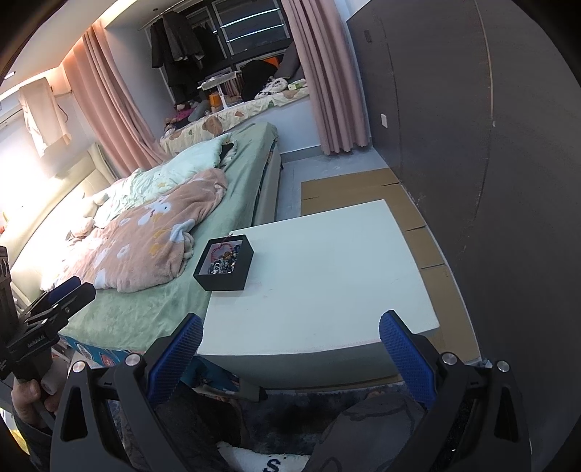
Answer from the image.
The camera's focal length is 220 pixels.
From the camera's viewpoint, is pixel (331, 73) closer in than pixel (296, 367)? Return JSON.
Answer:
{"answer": false}
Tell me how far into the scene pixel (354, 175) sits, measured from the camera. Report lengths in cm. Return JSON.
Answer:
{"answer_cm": 152.7}
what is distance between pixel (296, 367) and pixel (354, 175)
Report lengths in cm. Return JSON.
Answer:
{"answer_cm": 143.0}
